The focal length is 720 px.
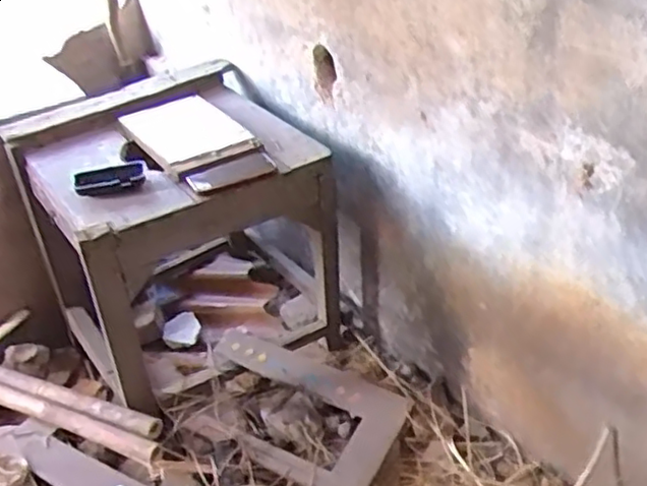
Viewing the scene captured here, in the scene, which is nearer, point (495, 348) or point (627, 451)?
point (627, 451)

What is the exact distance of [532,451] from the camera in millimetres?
1081

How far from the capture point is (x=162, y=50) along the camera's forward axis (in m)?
1.88

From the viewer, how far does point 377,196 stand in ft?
3.84

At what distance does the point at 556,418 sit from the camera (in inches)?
39.71

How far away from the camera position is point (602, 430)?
957 mm

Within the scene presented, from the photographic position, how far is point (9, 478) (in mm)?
1183

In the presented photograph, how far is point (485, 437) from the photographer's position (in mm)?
1135

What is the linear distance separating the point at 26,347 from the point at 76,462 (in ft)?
1.12

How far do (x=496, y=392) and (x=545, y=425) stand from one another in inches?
3.94

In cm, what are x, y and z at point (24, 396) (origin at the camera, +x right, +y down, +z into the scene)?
(-53.9, 27.6, 130.2)

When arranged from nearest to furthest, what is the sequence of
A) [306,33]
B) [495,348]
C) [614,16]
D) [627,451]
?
1. [614,16]
2. [627,451]
3. [495,348]
4. [306,33]

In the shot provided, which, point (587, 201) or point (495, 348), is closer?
point (587, 201)

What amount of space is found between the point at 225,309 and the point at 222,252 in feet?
0.45

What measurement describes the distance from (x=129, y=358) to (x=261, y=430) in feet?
0.86

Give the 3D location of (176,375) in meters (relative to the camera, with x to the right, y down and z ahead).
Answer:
(-0.287, 0.259, 1.403)

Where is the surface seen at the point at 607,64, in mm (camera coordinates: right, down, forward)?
(291, -183, 729)

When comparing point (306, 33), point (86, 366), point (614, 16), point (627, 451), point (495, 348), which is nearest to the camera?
point (614, 16)

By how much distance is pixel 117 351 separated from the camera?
1.24 metres

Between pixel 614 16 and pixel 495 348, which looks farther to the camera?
pixel 495 348

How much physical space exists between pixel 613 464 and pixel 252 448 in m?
0.55

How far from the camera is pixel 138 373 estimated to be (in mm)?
1253

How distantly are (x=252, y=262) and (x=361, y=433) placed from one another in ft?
1.73
